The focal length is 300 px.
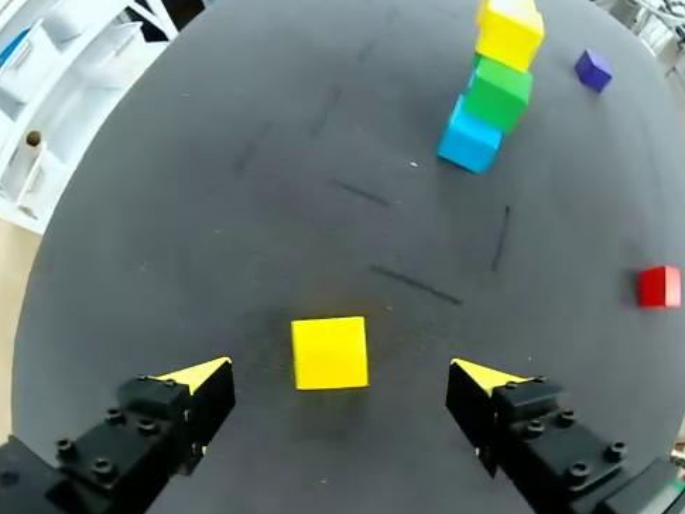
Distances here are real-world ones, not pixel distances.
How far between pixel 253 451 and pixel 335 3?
0.373 m

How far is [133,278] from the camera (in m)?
0.160

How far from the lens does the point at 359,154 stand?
172 millimetres

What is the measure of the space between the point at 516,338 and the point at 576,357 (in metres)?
0.054

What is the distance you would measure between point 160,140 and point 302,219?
0.137 m

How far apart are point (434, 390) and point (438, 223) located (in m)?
0.091

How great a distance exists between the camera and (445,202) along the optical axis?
16.3 centimetres

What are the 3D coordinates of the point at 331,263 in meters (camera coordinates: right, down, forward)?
(-0.006, 0.003, 0.158)

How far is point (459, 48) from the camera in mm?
195

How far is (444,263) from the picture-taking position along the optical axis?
0.156 m

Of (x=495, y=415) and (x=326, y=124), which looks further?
(x=326, y=124)

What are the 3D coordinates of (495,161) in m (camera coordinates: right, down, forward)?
(0.099, -0.062, 0.168)

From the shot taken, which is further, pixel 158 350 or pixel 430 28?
pixel 430 28

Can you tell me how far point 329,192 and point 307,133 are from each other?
1.81 inches

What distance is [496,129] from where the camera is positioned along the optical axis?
0.460 ft

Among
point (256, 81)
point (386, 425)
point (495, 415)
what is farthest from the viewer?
point (256, 81)

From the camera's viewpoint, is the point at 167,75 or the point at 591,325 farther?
the point at 167,75

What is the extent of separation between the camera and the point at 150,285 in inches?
6.25

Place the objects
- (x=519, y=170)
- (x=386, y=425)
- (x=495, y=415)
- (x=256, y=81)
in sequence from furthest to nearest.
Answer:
(x=256, y=81)
(x=519, y=170)
(x=386, y=425)
(x=495, y=415)

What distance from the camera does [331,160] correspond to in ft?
0.564

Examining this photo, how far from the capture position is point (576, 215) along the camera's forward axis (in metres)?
0.158

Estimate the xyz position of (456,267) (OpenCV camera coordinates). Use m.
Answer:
(0.063, 0.006, 0.155)

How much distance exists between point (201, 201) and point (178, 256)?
37 millimetres
